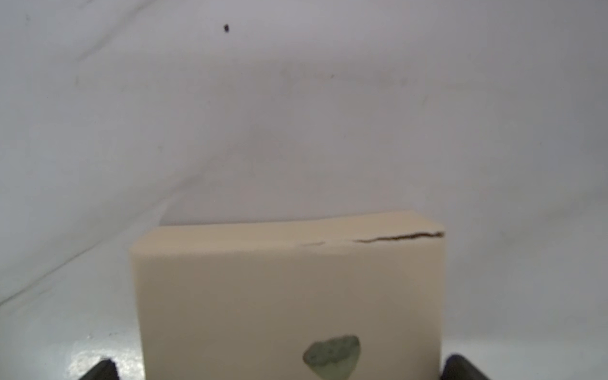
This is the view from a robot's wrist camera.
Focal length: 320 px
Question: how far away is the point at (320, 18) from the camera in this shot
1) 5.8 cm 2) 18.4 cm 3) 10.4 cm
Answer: 3

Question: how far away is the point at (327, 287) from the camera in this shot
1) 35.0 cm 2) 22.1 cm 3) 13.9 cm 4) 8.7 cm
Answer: 4

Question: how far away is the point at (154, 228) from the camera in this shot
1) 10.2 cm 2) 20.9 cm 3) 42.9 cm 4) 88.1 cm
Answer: 1

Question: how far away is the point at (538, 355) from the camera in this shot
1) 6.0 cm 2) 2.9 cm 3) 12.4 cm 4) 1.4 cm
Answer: 3

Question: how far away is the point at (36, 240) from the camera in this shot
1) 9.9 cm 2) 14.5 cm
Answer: 1

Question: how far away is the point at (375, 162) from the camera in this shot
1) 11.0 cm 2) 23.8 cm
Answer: 1

